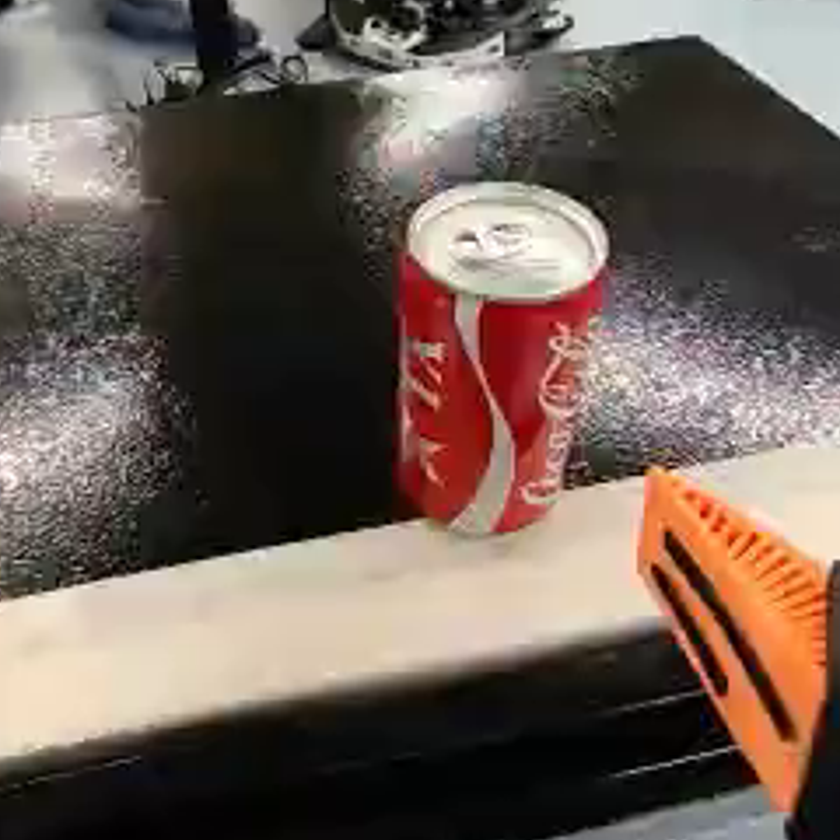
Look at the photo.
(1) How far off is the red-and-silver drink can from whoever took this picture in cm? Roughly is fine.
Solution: 23
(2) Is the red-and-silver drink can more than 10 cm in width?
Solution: No
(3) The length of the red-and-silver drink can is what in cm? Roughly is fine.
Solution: 11
